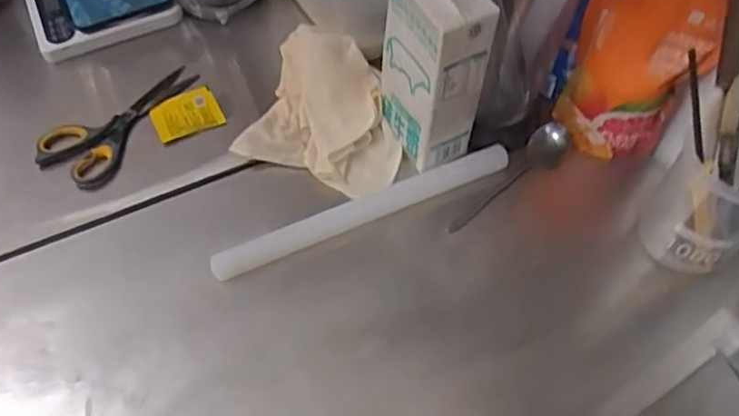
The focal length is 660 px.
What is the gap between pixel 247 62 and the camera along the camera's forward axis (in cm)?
85.3

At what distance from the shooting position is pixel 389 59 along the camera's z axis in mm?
663

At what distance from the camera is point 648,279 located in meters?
0.697

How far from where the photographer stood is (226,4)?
817mm

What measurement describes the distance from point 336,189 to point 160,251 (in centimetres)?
19.1

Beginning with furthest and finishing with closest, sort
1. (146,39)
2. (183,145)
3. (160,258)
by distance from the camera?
(146,39)
(183,145)
(160,258)

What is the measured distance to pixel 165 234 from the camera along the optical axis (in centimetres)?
66.5

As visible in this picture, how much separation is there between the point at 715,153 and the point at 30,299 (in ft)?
2.059

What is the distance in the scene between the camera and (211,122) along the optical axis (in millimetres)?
752

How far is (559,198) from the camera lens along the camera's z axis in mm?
754

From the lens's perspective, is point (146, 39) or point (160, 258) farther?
point (146, 39)

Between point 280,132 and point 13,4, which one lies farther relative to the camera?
point 13,4

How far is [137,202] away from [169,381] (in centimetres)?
19.8

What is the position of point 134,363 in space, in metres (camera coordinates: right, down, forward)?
(-0.211, 0.140, 0.584)

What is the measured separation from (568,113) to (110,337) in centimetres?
51.9

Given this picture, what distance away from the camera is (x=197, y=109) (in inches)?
29.41

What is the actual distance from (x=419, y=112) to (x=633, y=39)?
0.680ft

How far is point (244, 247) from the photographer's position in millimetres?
629

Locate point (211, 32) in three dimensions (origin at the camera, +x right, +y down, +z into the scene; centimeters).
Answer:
(-19.9, -22.2, 82.9)

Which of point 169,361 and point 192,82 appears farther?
point 192,82

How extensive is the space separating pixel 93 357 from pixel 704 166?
0.555 meters

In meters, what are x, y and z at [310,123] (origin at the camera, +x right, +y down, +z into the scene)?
(-0.065, -0.094, 0.730)

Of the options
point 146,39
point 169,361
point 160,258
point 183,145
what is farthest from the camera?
point 146,39
